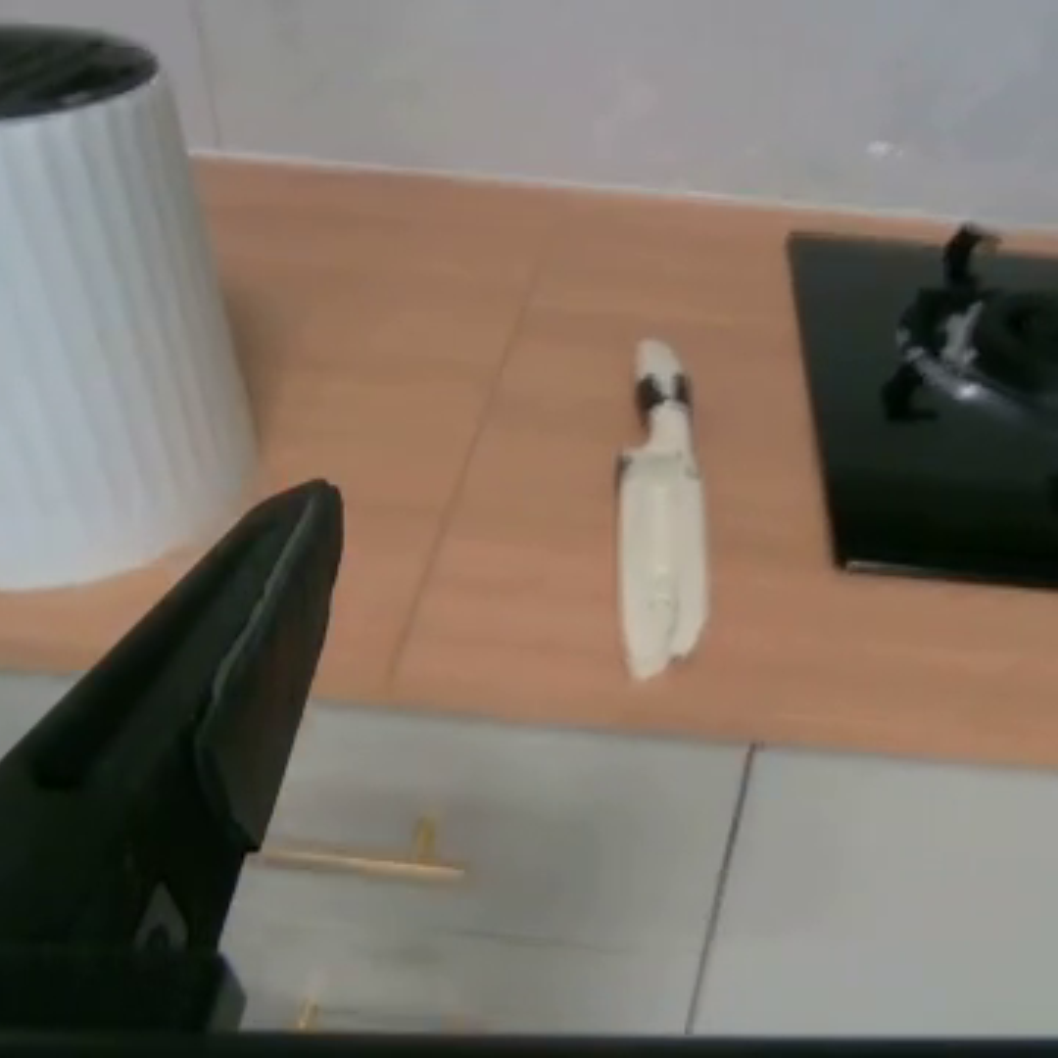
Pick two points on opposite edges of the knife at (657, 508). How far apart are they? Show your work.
Physical size ~ 4.2 cm
Edges: (619, 511), (701, 506)
Size in pixels = sqrt((701 - 619)**2 + (511 - 506)**2) = 82 px
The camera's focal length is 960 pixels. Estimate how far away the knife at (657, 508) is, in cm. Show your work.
Distance = focal length * physical size / size in pixels = 960 * 4.2 / 82 = 49.2 cm
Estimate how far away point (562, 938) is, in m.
0.584
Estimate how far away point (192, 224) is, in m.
0.408
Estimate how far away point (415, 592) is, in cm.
44.5
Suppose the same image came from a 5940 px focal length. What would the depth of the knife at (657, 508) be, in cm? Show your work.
Distance = focal length * physical size / size in pixels = 5940 * 4.2 / 82 = 304.2 cm
